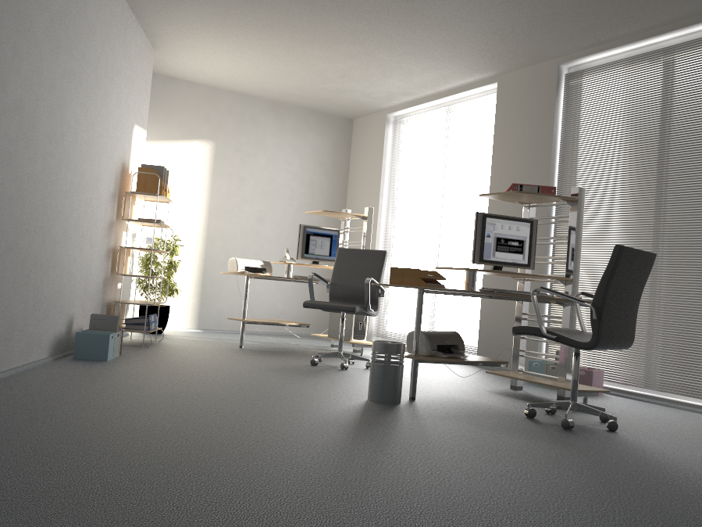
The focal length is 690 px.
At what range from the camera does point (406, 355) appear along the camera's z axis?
14.8 feet

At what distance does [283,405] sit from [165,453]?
4.24 feet

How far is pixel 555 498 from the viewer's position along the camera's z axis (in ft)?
8.18

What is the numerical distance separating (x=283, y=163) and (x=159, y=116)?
65.7 inches

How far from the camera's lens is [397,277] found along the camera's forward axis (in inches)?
183

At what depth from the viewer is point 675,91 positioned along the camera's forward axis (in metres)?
5.50

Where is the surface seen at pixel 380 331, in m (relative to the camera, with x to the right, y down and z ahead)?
(0.37, 0.85, 8.65)

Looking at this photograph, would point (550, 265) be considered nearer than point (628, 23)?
No

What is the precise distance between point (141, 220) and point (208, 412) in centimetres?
314

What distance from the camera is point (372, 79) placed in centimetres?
762

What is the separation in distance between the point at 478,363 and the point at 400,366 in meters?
0.64

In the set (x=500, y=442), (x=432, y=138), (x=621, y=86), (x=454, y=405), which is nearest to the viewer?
(x=500, y=442)

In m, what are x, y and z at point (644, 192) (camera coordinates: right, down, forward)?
(2.39, -0.58, 5.66)

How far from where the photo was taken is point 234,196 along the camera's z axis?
28.3ft

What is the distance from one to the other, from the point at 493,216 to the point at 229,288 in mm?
4435

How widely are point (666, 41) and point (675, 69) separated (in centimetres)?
33

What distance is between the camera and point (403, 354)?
14.1ft

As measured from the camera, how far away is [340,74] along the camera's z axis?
24.8 ft

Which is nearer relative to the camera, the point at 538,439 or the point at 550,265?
the point at 538,439

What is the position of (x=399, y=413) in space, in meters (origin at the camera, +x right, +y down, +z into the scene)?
(0.27, 0.85, 3.95)

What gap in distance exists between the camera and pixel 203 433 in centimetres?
302

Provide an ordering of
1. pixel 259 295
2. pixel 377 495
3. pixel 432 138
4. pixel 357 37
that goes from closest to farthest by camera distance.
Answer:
pixel 377 495
pixel 357 37
pixel 432 138
pixel 259 295

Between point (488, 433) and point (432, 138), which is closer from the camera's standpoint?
point (488, 433)
